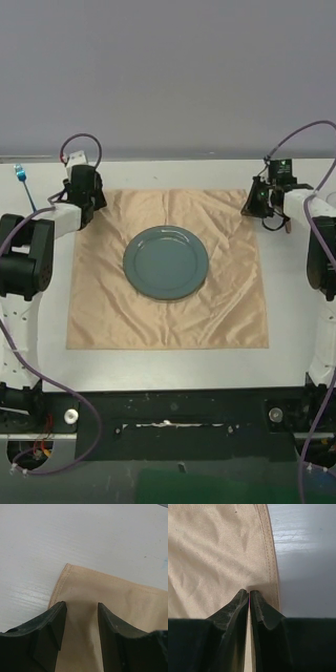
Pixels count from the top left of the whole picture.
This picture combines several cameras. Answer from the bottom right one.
(1) How far must the jaws travel forward to reach the level of the cloth at x=195, y=548?
Solution: About 4.6 cm along the axis.
(2) Is the cloth at x=195, y=548 positioned to the left or right of the gripper in this frame?
Solution: Left, no doubt.
